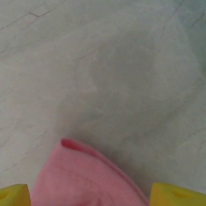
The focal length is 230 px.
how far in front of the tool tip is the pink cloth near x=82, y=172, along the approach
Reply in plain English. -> Around 3.2 centimetres to go.
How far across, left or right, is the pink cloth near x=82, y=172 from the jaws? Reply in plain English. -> Maybe 0.3 centimetres left.
